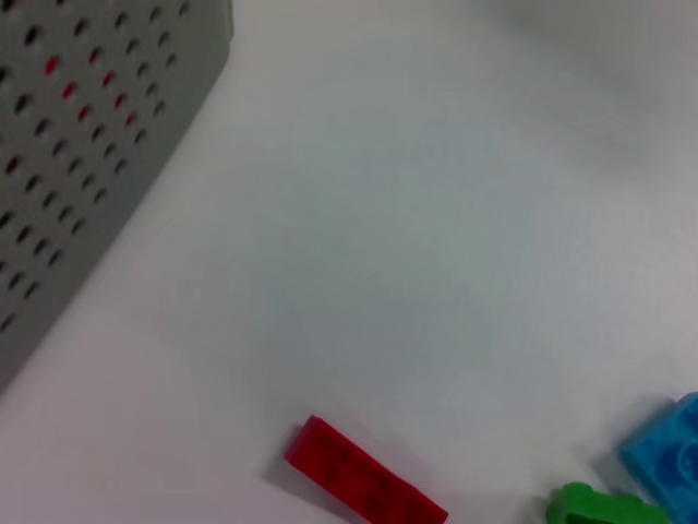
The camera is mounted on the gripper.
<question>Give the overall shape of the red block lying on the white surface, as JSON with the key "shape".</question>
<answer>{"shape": "rectangular"}</answer>
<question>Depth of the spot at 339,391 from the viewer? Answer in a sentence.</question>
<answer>Along the camera's viewing axis, the spot at 339,391 is 21.2 centimetres out.</answer>
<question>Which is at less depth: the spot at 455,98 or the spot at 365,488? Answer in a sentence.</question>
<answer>Comparing the spot at 455,98 with the spot at 365,488, the nearer to the camera is the spot at 365,488.</answer>
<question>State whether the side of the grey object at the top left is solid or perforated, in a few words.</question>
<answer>perforated with holes</answer>
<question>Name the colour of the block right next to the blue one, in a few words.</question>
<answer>green</answer>
